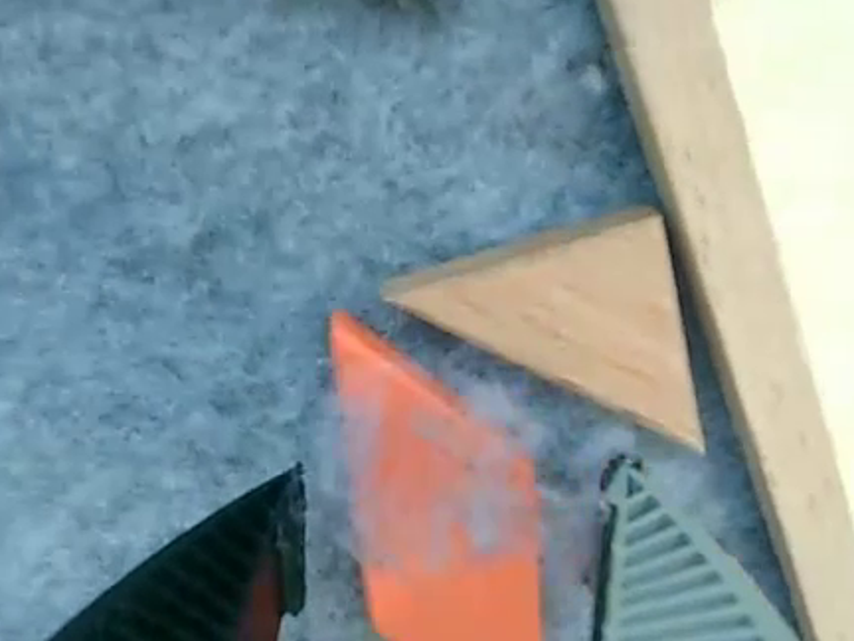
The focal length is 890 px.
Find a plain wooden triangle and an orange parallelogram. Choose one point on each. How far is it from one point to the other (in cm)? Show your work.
Plain wooden triangle: pixel (580, 313), depth ≈ 10.8 cm
Orange parallelogram: pixel (441, 519), depth ≈ 11.6 cm
Gap across the image ≈ 3.1 cm
Depth gap = 11.6 - 10.8 = 0.8 cm
Straight-line distance = √(gap across the image² + depth gap²) = √(3.1² + 0.8²) = 3.2 cm
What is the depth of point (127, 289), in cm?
11.6
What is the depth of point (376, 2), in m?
0.101
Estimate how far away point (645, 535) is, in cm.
10.5
